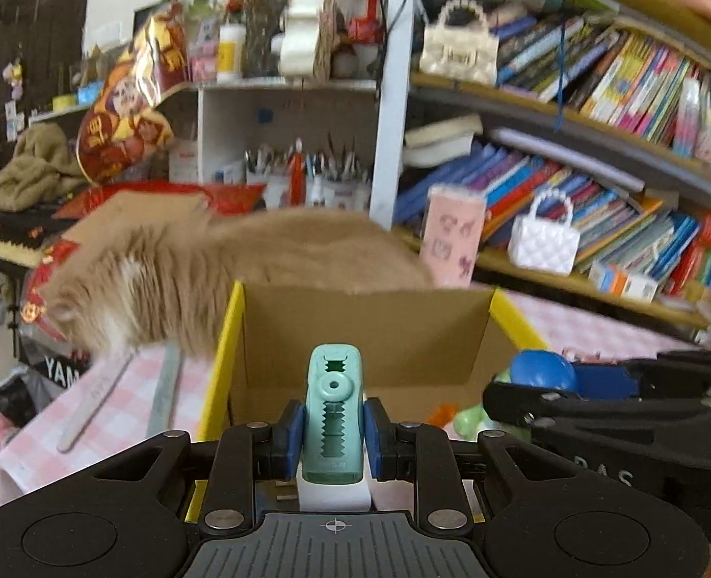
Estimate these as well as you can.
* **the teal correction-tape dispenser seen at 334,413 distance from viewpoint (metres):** 0.134
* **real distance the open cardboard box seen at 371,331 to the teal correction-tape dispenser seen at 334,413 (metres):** 0.204
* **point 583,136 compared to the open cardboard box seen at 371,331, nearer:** open cardboard box seen at 371,331
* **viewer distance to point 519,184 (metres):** 0.623
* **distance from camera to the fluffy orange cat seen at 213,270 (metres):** 0.398
